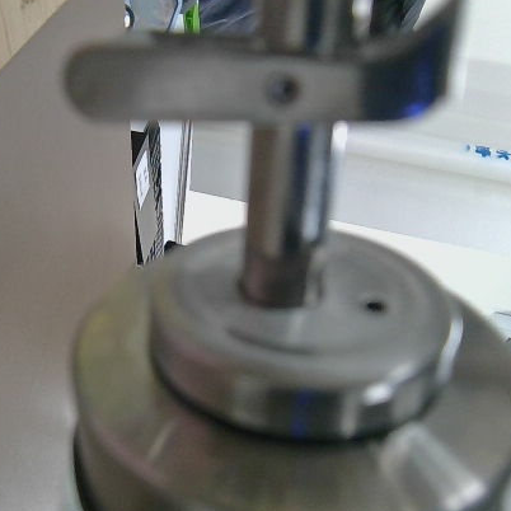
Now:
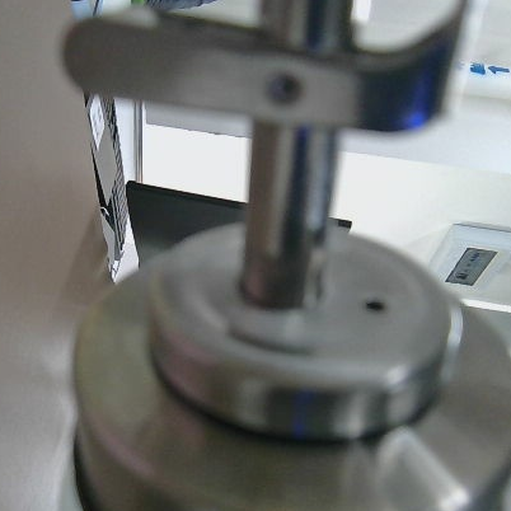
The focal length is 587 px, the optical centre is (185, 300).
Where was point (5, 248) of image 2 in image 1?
[37, 296]
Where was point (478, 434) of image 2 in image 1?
moved
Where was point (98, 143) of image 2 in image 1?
[141, 202]
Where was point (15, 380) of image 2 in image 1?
[32, 433]
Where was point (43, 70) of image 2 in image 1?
[95, 125]
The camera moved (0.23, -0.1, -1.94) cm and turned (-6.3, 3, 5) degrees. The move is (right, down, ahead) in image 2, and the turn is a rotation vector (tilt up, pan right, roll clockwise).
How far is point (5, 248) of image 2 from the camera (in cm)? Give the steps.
Same point in image 1: (37, 296)
Lens distortion: small
Without the rotation = (37, 296) rotated by (6.3, -3, -5) degrees = (0, 245)
Shift in x = 0 - 5 = -5 px, too small to triangulate
Depth by eye ≈ 51.4 cm
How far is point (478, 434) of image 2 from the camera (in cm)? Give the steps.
Same point in image 1: it moved, so can't triangulate
Depth by eye ≈ 10.9 cm
